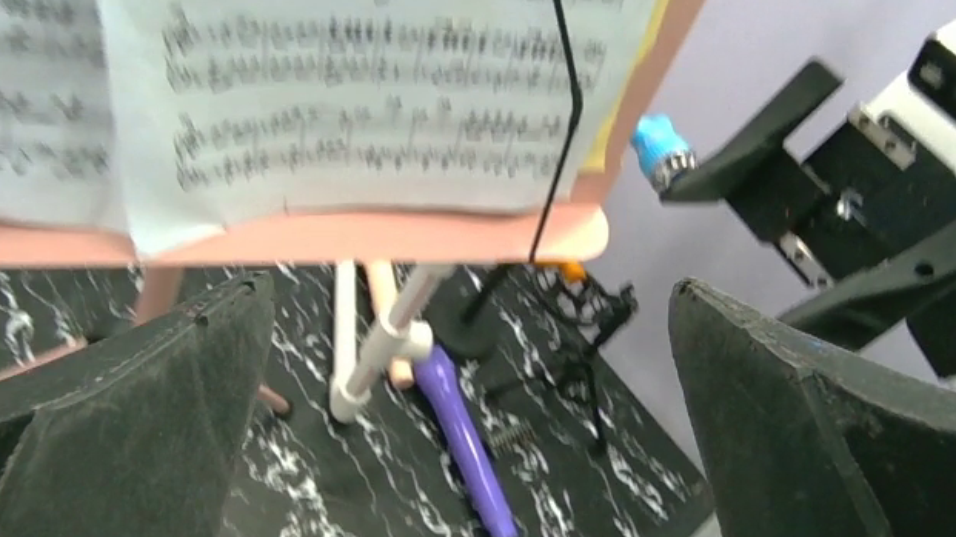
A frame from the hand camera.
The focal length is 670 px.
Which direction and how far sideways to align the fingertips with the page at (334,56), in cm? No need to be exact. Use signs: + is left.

+5

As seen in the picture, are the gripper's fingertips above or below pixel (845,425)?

Above.

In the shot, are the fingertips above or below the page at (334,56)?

Below.

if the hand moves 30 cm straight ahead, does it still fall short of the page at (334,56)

No.

